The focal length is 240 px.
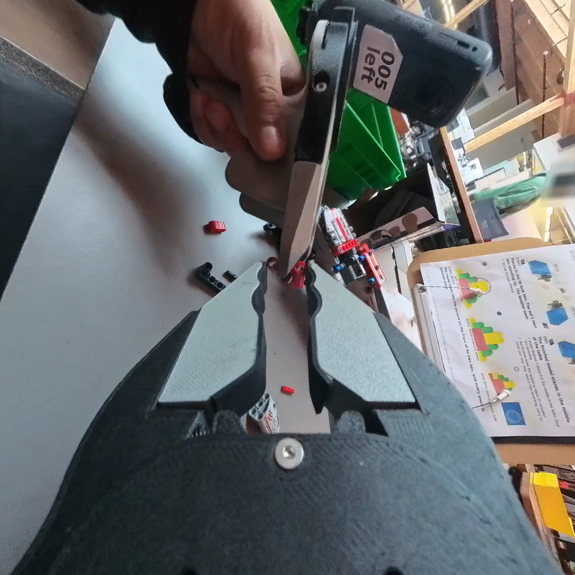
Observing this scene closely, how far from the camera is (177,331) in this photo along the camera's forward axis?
0.279ft

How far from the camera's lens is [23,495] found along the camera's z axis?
0.110 m

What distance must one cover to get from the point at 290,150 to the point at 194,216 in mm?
108

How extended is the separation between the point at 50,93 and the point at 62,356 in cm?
18.5

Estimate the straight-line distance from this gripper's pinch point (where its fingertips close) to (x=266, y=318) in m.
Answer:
0.103

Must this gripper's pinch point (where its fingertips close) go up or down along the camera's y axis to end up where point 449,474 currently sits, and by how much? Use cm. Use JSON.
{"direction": "down", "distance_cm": 5.2}

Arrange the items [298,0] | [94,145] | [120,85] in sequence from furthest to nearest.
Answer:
[298,0] > [120,85] > [94,145]

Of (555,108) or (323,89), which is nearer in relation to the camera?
(323,89)

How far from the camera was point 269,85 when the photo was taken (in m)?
0.132

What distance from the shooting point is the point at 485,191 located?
299.4cm

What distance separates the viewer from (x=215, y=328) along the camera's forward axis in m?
0.086

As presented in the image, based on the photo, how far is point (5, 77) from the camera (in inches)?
6.50

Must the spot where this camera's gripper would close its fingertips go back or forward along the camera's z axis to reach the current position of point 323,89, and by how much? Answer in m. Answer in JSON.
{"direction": "back", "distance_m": 0.029}

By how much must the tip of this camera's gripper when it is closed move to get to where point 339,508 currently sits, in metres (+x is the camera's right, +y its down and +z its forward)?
(0.010, 0.053, -0.110)

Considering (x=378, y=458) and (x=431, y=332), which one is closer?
(x=378, y=458)

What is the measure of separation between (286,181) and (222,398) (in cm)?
12.4

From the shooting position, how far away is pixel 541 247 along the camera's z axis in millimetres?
406

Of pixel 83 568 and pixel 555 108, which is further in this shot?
pixel 555 108

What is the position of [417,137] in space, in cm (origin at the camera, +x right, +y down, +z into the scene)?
(221.6, -256.9, 411.8)

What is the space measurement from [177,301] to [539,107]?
770.2 cm

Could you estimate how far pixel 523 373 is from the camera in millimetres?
372

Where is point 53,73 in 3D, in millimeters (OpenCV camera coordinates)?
(-542, -495, 559)

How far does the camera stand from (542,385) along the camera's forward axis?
36.2cm

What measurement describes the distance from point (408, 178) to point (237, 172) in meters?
0.343

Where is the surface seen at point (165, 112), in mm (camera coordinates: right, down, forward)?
(-109, -156, 214)

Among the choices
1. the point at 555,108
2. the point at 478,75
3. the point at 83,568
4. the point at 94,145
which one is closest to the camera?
the point at 83,568

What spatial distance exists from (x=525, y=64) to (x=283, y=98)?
26.823 feet
